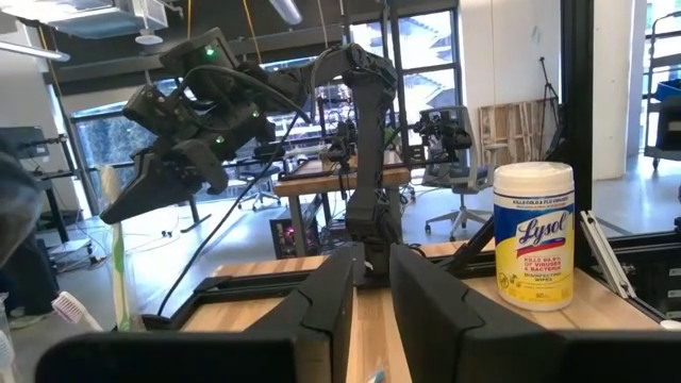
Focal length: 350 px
Input: Up or down, and how much, to bring the fingers in line with the toothbrush seen at [67, 306] in the wrist camera picture? Tell me briefly.
Output: 7 inches down in the tool frame.
Input: Along the gripper's pointing direction, how far is the fingertip plane from the toothbrush seen at [67, 306]? Tell me briefly.
Output: Roughly 7 inches.
Input: Left or right: which way must the jaws travel to line up with the toothbrush seen at [67, 306]? Answer in a sentence.
Output: The answer is left.
